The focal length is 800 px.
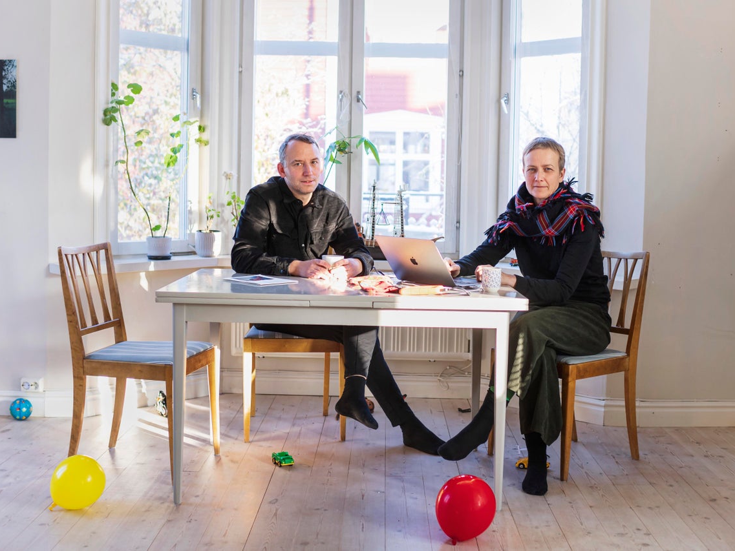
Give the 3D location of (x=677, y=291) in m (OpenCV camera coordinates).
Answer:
(1.34, 0.07, 3.43)

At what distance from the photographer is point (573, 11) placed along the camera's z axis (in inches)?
145

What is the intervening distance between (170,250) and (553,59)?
80.5 inches

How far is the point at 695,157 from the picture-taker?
11.1ft

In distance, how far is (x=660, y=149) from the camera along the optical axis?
337cm

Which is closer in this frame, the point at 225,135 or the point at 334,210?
the point at 334,210

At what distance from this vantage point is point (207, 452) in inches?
120

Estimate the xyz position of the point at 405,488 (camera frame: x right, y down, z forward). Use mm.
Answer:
(129, 722, 2692)

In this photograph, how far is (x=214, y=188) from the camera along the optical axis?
3.99 m

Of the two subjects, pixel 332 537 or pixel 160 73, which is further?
pixel 160 73

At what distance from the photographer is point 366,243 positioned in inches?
154

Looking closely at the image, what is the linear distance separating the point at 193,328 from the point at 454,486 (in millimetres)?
2010

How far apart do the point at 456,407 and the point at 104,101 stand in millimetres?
2123

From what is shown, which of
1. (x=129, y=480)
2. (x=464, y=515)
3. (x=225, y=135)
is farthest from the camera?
(x=225, y=135)

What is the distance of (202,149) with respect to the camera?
13.1ft

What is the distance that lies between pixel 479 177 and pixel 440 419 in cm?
124

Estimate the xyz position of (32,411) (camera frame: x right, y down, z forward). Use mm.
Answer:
(-1448, 590, 3457)

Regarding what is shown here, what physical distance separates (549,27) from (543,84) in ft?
0.87

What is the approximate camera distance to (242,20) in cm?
399

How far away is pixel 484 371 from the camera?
4002 mm

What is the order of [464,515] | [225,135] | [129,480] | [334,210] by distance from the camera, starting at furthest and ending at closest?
[225,135], [334,210], [129,480], [464,515]

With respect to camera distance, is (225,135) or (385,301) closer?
(385,301)

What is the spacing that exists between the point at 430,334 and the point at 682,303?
3.77ft
